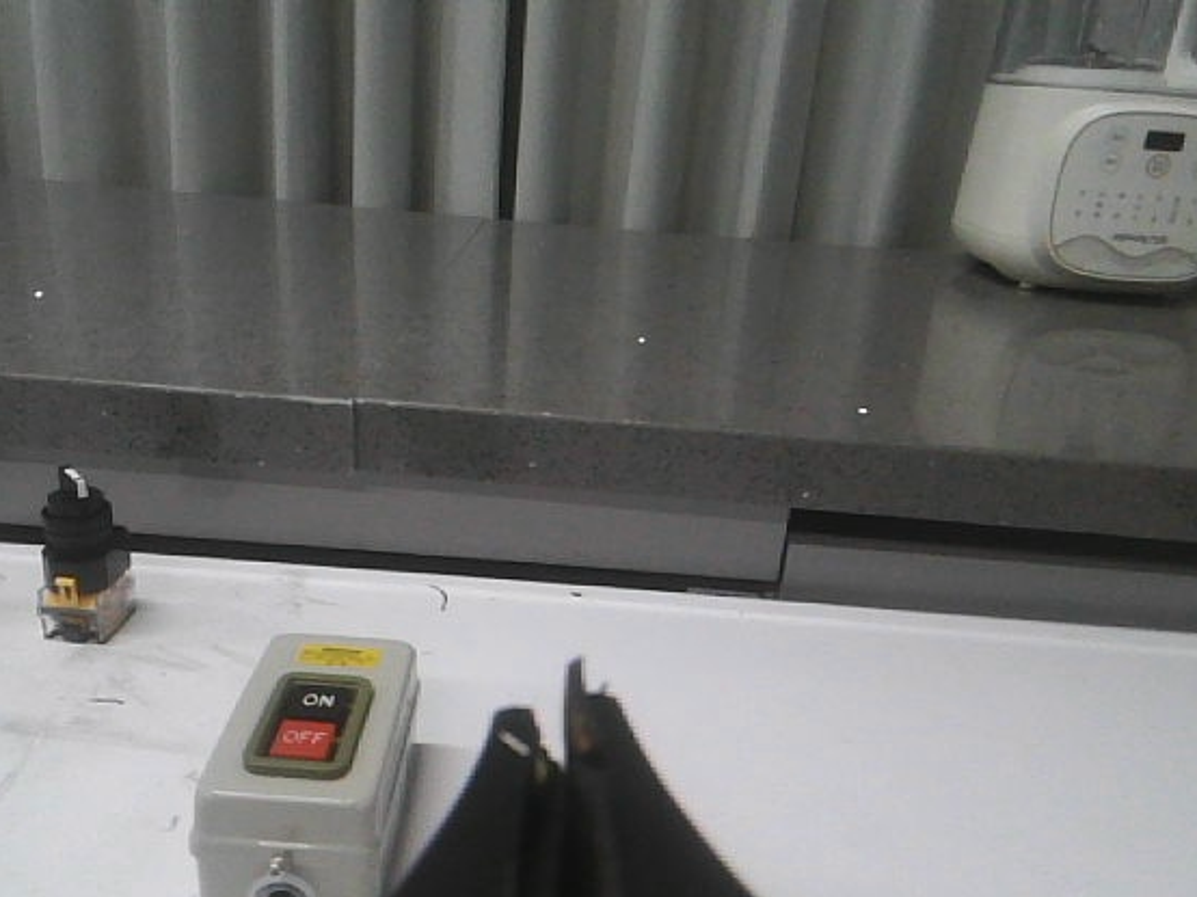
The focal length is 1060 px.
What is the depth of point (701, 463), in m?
0.52
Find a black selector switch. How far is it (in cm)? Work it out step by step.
Position in the image: (78, 560)
Opposite edges: (85, 478), (85, 640)
Apparent span = 640 - 478 = 162 px
Actual span ~ 7.3 cm
Distance = focal length * actual span / apparent span = 1060 * 7.3 / 162 = 47.8 cm
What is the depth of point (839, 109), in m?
1.08
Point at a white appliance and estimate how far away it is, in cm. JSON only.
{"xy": [1109, 169], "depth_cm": 82.7}
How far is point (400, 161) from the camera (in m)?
1.10
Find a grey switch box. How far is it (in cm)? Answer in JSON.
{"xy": [305, 774], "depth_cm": 32.5}
